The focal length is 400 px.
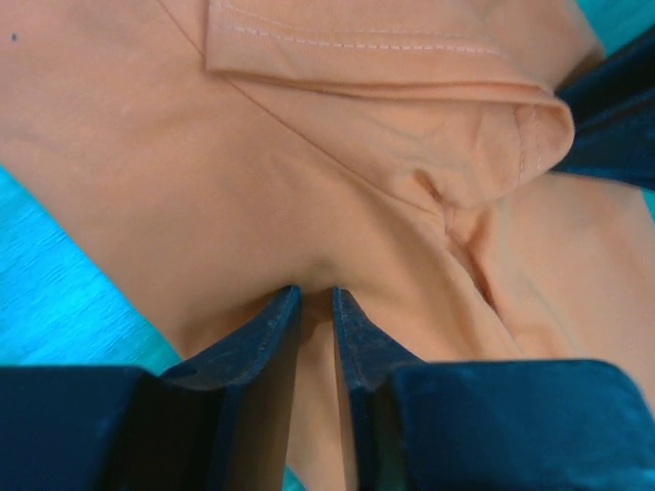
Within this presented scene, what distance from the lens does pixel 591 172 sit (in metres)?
0.16

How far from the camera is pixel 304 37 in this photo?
0.424 feet

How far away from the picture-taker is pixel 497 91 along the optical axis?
0.14 meters

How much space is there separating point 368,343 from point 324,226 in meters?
0.06

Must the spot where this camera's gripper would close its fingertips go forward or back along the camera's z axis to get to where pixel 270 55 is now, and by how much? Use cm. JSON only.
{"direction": "back", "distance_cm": 2.3}

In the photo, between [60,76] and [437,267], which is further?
[437,267]

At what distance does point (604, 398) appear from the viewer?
3.2cm

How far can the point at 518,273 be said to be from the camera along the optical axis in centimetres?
17.2

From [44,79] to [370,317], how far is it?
0.439 feet

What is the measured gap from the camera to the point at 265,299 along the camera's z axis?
14.6 cm

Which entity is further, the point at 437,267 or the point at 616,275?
the point at 616,275

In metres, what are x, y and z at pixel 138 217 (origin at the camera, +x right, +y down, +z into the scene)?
(-0.064, -0.011, 0.132)

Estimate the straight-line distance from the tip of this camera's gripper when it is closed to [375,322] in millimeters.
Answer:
28

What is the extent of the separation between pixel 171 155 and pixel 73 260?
47mm

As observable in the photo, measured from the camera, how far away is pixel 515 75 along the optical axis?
0.458ft

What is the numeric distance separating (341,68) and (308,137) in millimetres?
25

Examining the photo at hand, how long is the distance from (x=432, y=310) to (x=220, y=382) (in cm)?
11.1

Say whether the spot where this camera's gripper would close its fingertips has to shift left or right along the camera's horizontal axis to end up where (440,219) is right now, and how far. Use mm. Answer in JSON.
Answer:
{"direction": "right", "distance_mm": 47}

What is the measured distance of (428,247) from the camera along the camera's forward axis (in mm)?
147

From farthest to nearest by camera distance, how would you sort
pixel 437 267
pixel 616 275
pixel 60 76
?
pixel 616 275
pixel 437 267
pixel 60 76

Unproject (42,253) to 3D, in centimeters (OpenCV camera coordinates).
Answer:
(-9.1, 0.1, 12.6)

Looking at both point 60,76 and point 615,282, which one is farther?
point 615,282

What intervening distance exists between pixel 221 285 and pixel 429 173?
0.276 ft

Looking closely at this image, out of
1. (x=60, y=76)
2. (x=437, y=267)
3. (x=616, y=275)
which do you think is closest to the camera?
(x=60, y=76)

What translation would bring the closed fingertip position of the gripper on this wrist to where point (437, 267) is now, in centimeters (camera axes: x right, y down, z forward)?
(4.6, -1.0, 0.1)

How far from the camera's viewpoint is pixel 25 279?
0.411ft

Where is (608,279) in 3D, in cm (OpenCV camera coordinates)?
(13.9, 1.4, 19.8)
